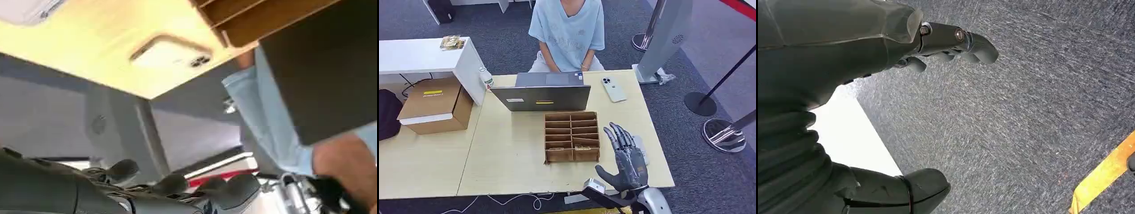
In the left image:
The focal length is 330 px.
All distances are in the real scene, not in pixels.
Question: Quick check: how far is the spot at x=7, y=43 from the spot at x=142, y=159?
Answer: 117.7 centimeters.

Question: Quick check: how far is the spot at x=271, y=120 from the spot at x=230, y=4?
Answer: 68.8 centimeters.

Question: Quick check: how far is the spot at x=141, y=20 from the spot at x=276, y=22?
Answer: 22.9 centimeters.

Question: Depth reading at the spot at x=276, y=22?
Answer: 30.2 centimeters.

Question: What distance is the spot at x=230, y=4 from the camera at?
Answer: 29.1 centimeters.

